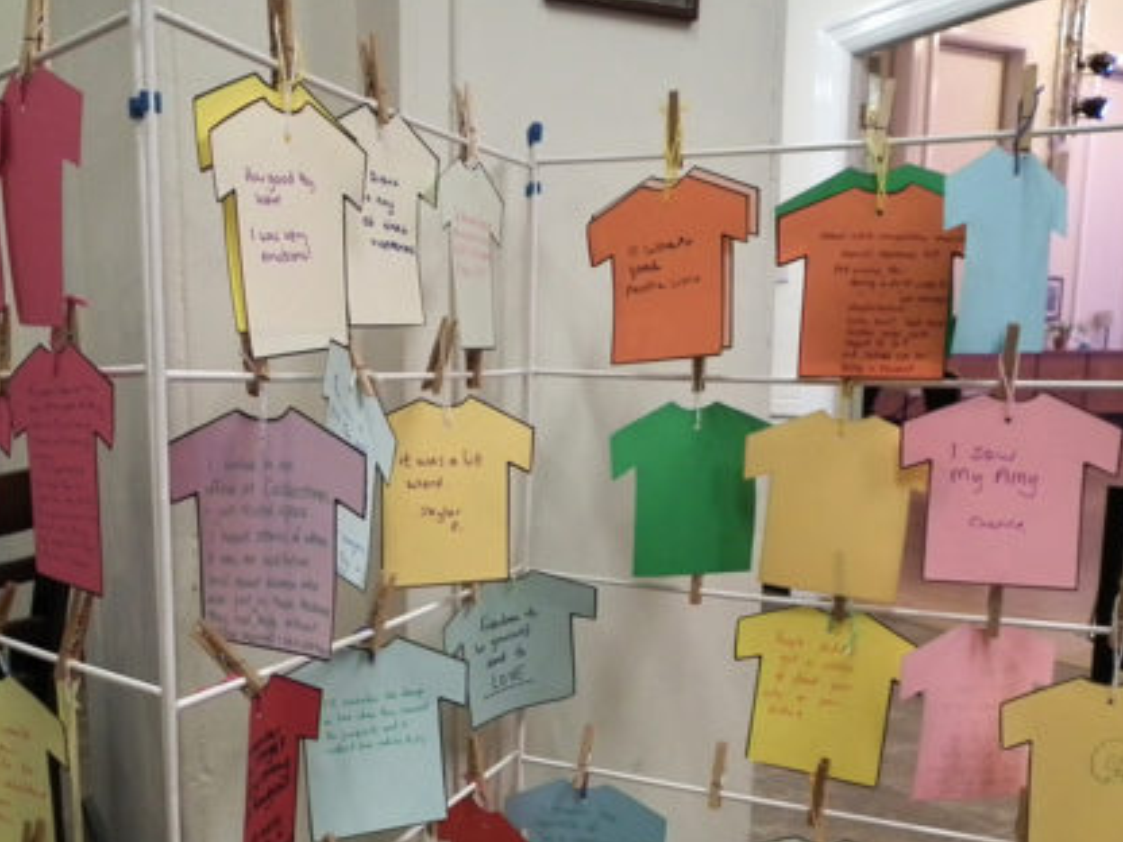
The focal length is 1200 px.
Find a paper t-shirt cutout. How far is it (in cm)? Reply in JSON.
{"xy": [206, 125], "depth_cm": 59.8}
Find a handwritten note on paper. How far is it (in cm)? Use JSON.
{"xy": [63, 460], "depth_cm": 64.9}
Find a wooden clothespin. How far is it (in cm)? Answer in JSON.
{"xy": [878, 133], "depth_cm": 72.5}
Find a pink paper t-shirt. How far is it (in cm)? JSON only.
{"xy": [1008, 489], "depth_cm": 72.6}
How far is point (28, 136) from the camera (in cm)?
62.3
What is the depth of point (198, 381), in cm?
82.7
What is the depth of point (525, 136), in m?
0.880
